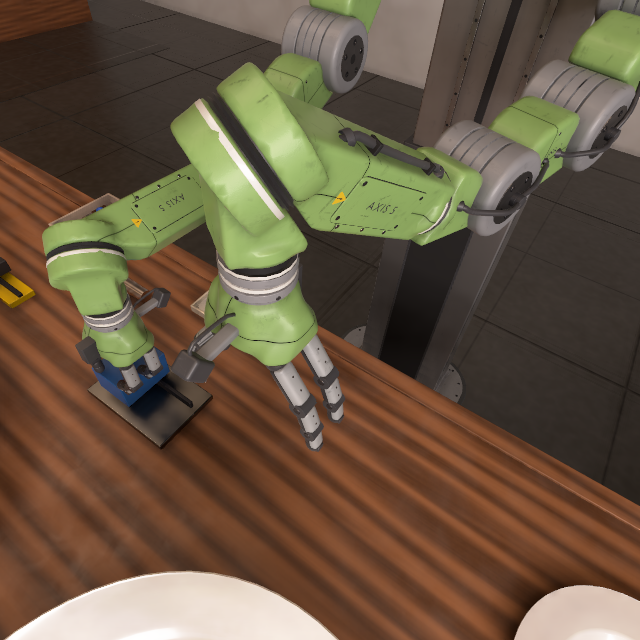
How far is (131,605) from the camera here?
50.4 cm

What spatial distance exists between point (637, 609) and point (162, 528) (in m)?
0.655

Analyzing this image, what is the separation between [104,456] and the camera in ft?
2.310

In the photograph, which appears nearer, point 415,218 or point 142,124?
point 415,218

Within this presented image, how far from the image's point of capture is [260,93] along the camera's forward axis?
0.226 meters

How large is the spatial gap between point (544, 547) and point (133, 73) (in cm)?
414.9

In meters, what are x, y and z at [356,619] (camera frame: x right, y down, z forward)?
(0.048, 0.390, 0.581)

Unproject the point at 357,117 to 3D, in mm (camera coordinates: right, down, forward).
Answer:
(277, -1497, 3302)

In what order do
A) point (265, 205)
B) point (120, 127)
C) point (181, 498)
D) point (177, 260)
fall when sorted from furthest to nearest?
point (120, 127)
point (177, 260)
point (181, 498)
point (265, 205)

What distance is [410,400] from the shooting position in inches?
31.78

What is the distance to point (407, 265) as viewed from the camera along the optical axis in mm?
1170

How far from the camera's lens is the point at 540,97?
51.6 cm

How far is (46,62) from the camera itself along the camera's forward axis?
141.93 inches

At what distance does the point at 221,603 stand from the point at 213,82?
384.0 cm

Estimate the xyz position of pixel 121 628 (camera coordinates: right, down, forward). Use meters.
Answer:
(-0.227, 0.353, 0.512)

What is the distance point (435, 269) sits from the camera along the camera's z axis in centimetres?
112.5

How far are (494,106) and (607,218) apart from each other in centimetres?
226.2

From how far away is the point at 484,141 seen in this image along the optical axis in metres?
0.444

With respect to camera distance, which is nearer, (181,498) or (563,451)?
(181,498)

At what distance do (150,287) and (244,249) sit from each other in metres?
0.740

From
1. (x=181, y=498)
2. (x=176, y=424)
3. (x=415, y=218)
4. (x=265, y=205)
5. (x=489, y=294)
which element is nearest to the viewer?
(x=265, y=205)

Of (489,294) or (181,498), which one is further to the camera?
(489,294)

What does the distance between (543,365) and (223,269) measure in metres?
1.859
